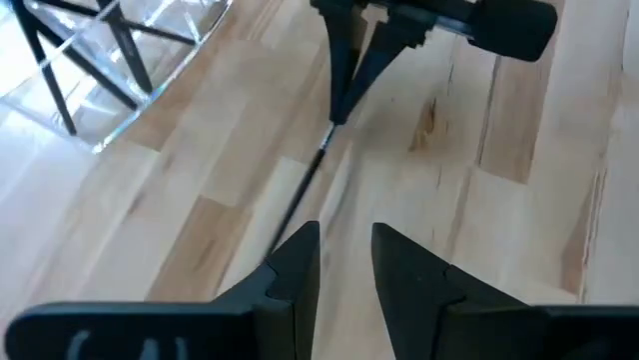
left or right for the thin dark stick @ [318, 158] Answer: Left, as far as I can tell.
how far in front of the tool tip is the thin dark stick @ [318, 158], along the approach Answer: 0.138 m or so.
